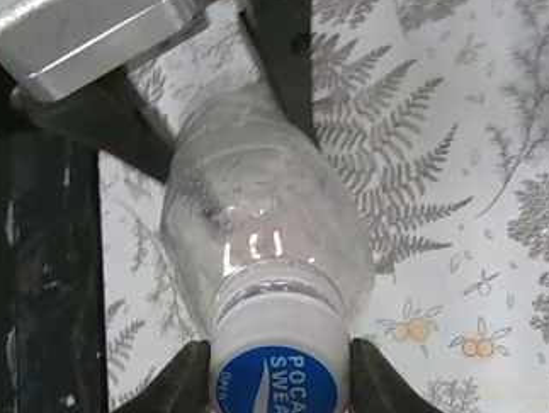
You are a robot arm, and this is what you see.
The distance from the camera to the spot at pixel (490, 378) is 13.5 in.
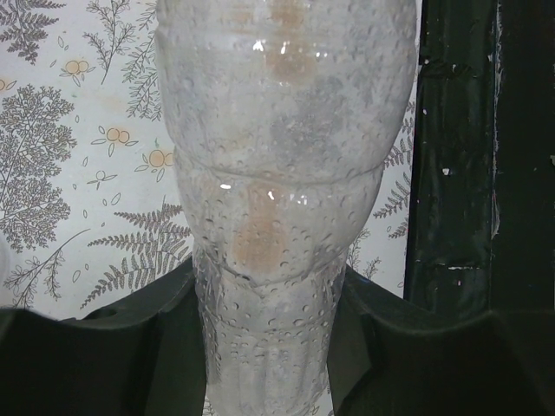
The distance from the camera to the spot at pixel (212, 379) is 4.4 in.
